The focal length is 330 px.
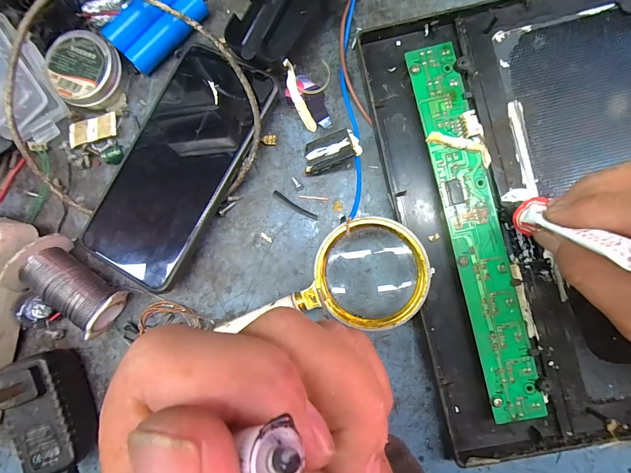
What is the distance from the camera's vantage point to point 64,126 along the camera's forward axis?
0.24m

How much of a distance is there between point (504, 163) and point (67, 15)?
1.032 ft

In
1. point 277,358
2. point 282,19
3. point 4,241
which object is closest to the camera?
point 277,358

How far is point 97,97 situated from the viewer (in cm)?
22.7

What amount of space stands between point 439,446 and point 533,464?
0.193 ft

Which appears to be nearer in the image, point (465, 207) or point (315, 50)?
point (465, 207)

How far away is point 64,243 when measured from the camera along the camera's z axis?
0.23m

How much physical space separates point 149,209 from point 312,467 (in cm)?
19.3

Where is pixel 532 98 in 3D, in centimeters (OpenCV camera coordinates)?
(14.3, -9.1, 21.8)

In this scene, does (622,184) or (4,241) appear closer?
(622,184)

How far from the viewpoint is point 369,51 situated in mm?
228

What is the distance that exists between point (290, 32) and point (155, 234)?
16.8cm

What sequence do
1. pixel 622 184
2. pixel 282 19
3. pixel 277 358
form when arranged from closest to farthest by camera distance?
pixel 277 358 → pixel 622 184 → pixel 282 19

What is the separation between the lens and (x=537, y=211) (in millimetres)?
181

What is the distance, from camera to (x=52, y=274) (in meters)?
0.21

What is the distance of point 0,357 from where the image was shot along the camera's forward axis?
0.712 ft

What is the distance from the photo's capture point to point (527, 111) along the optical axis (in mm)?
218

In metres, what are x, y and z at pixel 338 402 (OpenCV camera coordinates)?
(0.006, 0.041, 0.082)

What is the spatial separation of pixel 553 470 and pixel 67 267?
0.34 m

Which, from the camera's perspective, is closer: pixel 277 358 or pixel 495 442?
pixel 277 358

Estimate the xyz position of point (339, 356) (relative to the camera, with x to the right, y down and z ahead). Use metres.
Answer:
(0.006, 0.031, 0.087)

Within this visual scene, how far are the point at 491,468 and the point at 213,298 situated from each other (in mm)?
212

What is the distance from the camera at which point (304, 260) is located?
22.8cm
